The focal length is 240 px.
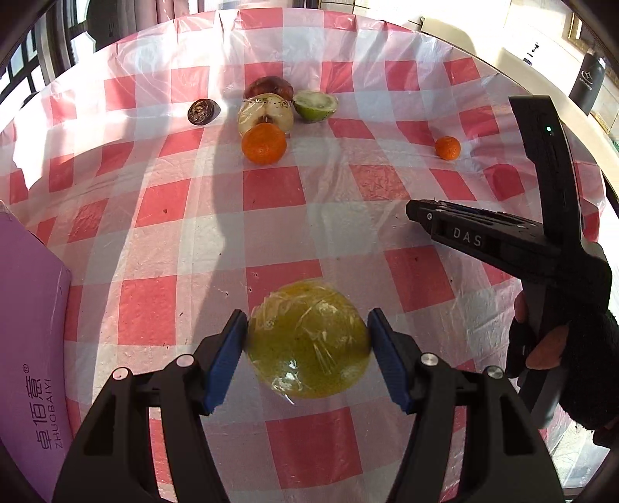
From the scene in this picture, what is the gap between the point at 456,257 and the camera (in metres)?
0.201

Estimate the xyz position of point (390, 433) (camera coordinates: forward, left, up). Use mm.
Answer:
(124, -57, -123)

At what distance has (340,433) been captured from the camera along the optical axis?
123 millimetres

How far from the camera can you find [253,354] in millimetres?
101

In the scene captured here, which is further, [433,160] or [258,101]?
[433,160]

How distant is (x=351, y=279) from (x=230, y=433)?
142mm

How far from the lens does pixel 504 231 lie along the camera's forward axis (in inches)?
3.40

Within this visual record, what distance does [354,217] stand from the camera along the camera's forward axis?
0.211 metres

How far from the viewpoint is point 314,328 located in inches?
3.74

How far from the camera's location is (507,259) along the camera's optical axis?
0.279 ft

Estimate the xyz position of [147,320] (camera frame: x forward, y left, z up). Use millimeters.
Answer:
(147, 122, -50)

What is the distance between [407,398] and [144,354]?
171 mm

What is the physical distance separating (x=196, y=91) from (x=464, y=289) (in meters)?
0.405

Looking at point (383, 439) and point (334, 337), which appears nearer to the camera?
point (334, 337)

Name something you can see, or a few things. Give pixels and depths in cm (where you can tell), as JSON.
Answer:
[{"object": "brown-red fruit", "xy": [269, 87], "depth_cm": 23.4}, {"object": "small dark fruit", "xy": [200, 112], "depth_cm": 25.8}, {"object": "purple cardboard box", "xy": [31, 348]}, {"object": "small orange", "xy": [448, 148], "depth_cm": 26.5}, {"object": "red-and-white checked tablecloth", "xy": [279, 194], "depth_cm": 21.8}, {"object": "wrapped cut pale fruit", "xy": [266, 114], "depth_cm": 22.3}]

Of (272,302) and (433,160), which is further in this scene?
(433,160)

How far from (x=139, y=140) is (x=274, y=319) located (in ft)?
1.112

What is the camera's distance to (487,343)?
0.521 ft
